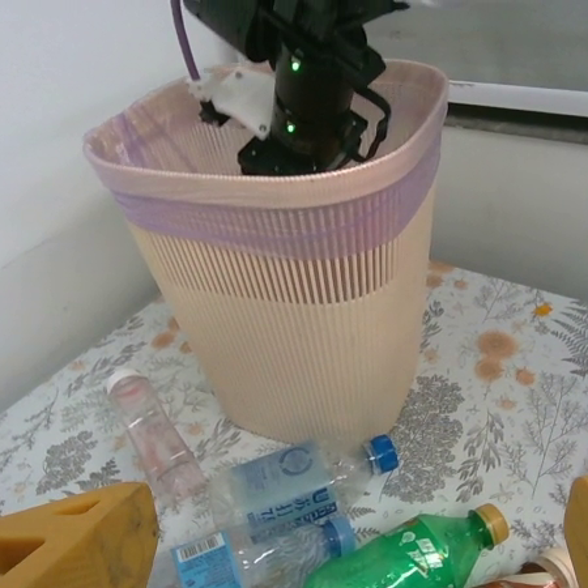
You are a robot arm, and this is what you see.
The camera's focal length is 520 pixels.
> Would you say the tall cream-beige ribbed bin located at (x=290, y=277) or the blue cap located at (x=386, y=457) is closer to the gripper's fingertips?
tall cream-beige ribbed bin
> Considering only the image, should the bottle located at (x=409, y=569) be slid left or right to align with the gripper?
left
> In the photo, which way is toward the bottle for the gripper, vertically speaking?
down
